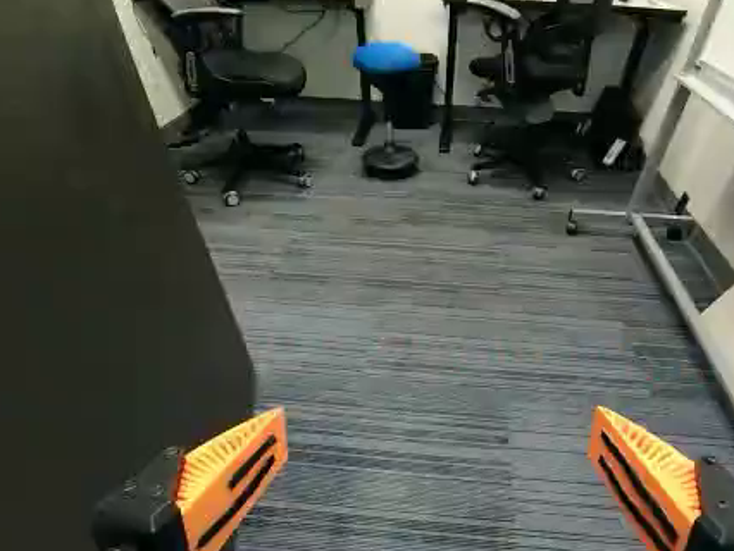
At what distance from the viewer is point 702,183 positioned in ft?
5.600

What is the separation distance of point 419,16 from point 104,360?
2.875 meters

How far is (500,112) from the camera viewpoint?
300.1cm

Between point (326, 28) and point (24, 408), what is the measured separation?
3048 millimetres

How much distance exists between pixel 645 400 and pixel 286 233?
157.8 centimetres

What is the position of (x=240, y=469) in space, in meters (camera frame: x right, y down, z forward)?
(-0.047, 0.073, 0.153)

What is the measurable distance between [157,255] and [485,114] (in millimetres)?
2800

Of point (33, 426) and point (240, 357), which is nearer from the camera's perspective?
point (33, 426)

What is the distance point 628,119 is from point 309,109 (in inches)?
85.95

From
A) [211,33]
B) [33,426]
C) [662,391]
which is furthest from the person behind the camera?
[211,33]

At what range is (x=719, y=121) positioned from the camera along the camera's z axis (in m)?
1.634

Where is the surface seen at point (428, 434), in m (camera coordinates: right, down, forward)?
(0.170, 0.446, 1.093)

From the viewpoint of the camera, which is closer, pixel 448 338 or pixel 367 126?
pixel 448 338

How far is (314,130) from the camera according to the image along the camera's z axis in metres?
2.982

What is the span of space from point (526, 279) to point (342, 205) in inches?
39.54

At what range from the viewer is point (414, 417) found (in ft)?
3.745

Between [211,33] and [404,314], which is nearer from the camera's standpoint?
[404,314]

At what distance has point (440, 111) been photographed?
306.5 centimetres

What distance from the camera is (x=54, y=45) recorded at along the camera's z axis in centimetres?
58.0

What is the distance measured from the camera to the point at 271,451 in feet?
0.595

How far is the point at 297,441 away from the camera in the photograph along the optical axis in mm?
1121

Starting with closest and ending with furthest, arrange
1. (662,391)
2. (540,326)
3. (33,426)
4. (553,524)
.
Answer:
1. (33,426)
2. (553,524)
3. (662,391)
4. (540,326)

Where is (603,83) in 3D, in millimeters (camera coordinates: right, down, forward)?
(1563, -1269, 2662)
